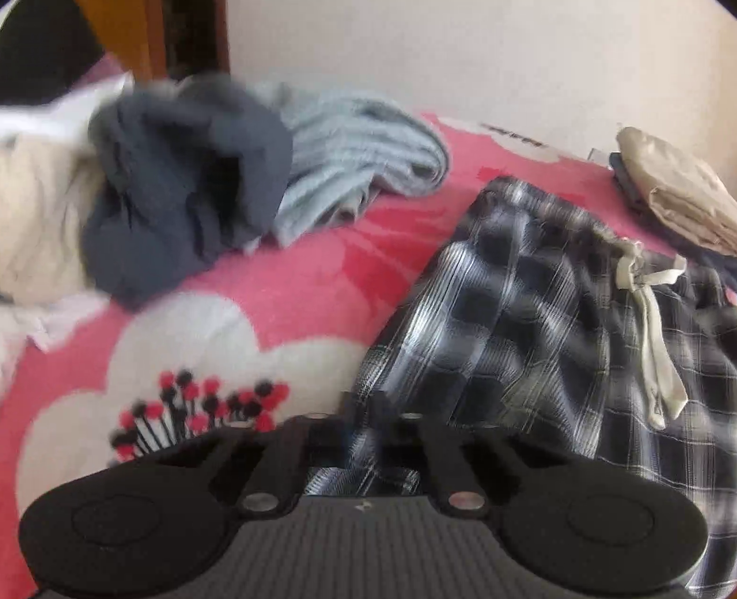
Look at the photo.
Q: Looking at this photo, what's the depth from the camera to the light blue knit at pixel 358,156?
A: About 24.8cm
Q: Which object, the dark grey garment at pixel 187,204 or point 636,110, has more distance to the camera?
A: Point 636,110
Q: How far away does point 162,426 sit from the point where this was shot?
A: About 15.1cm
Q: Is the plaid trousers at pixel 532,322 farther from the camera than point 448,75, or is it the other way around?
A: Point 448,75
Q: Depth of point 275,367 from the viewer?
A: About 18.2cm
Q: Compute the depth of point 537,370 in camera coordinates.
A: About 17.3cm
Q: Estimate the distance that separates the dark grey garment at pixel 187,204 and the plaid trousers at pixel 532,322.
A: About 21.8cm
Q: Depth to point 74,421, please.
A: About 14.5cm
